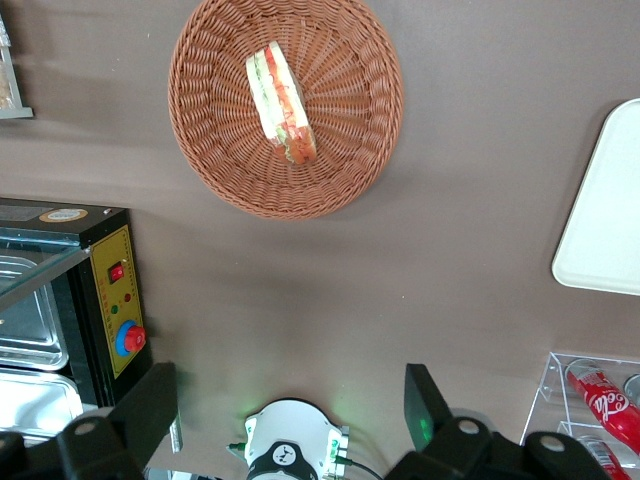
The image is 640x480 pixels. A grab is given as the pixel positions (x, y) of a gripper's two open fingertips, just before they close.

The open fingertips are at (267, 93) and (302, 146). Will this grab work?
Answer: No

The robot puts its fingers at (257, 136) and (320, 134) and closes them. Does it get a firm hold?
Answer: Yes

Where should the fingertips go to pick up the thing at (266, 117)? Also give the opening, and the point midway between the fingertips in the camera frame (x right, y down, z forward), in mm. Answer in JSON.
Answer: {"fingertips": [[255, 130], [312, 101]], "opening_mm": 73, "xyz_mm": [-44, -145, 434]}

